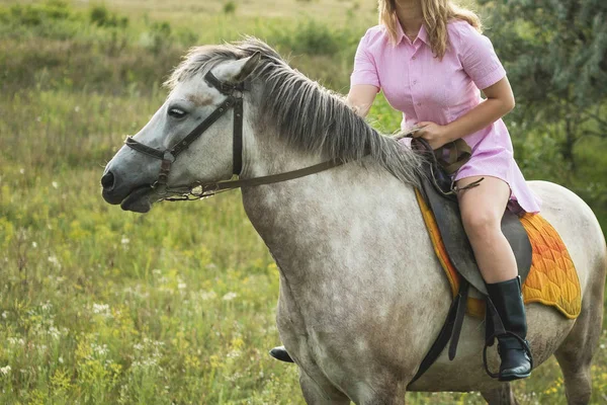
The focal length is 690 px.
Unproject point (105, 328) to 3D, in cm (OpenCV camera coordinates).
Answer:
(-152, 97, 528)

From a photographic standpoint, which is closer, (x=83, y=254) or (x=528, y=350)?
(x=528, y=350)

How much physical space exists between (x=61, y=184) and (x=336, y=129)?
21.6 ft

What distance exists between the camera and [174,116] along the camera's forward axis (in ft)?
9.99

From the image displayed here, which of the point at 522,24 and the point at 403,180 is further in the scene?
the point at 522,24

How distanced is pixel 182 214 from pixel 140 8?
19.9 metres

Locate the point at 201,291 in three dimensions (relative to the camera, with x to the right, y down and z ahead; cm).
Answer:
(-96, 83, 647)

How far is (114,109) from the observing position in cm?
1178

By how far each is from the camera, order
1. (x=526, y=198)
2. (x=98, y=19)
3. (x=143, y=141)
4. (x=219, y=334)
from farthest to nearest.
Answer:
(x=98, y=19) > (x=219, y=334) > (x=526, y=198) > (x=143, y=141)

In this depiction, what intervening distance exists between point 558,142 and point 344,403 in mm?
10311

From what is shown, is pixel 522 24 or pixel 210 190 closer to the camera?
pixel 210 190

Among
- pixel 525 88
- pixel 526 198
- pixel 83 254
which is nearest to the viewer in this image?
pixel 526 198

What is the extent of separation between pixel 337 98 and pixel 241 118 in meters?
0.49

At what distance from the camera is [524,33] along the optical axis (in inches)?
460

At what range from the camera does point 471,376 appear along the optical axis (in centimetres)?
369

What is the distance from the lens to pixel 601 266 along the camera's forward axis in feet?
14.3

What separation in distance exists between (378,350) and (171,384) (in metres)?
2.27

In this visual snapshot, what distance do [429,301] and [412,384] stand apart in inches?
22.4

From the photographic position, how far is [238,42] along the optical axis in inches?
133

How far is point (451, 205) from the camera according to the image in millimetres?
3521

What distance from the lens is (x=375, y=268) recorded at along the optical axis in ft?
10.6

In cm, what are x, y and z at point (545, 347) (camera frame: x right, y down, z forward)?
(139, 83, 394)

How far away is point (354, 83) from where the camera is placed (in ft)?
12.5
